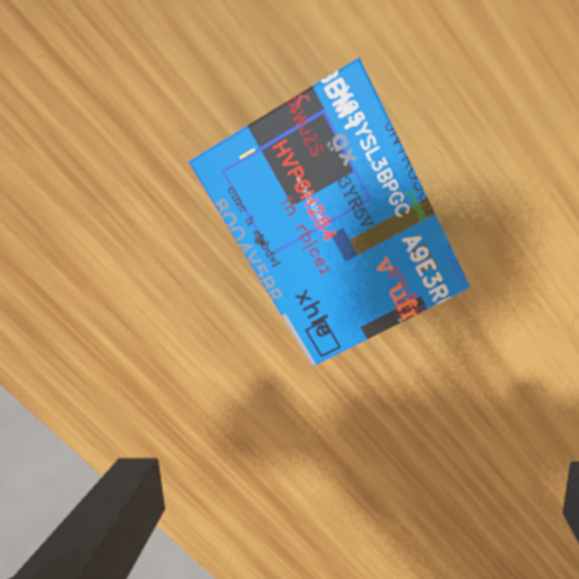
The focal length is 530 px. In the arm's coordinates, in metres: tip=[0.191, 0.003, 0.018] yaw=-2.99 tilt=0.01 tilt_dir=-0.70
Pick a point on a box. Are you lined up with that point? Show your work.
Box: pixel (332, 215)
Spot straight below the gripper: (363, 344)
Error right in the picture ~ -0.009 m
Error up in the picture ~ 0.058 m
Picture right, in the arm's axes = (cos(yaw), sin(yaw)) = (cos(-2.99), sin(-2.99)) = (-0.989, -0.151)
Picture up, in the arm's axes = (-sin(yaw), cos(yaw)) = (0.151, -0.989)
Move = error right * picture right + error up * picture up = -0.009 * (-0.989, -0.151) + 0.058 * (0.151, -0.989) = (0.018, -0.056) m
New position = tip + move = (0.191, 0.003) + (0.018, -0.056) = (0.209, -0.053) m
Distance to move = sqrt(0.018**2 + (-0.056)**2) = 0.059 m
Lined up (within 0.02 m)? 0.059 >= 0.02, so no
